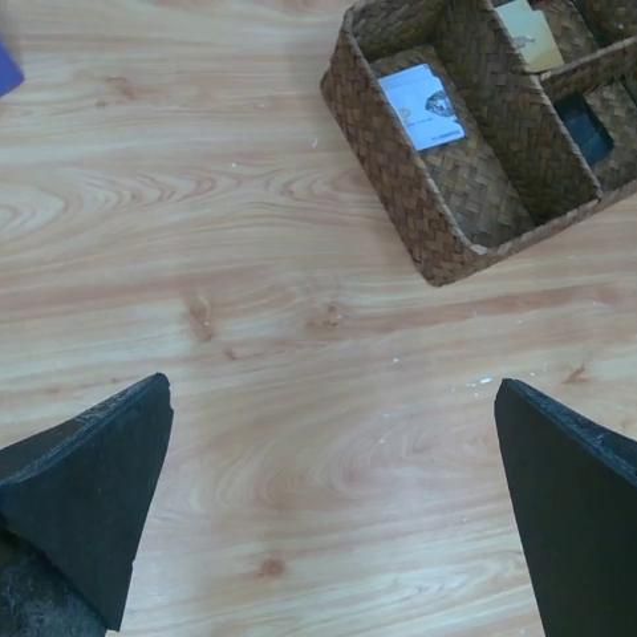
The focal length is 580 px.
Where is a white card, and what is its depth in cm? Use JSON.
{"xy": [420, 100], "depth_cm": 44.5}
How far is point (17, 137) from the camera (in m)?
0.392
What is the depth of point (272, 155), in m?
0.426
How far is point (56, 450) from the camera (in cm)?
9.3
